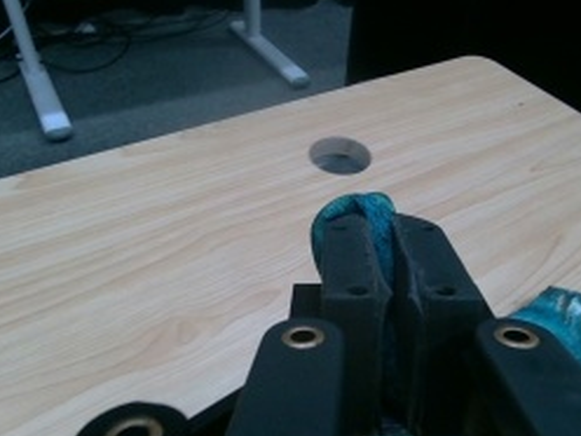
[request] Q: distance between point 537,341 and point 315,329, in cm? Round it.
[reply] about 3 centimetres
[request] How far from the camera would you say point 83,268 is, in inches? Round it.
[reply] about 12 inches
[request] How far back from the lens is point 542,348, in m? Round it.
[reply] about 0.07 metres
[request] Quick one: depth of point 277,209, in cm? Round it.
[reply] about 36 centimetres
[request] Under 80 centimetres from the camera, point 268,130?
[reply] yes
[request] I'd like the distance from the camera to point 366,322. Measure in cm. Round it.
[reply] about 8 centimetres
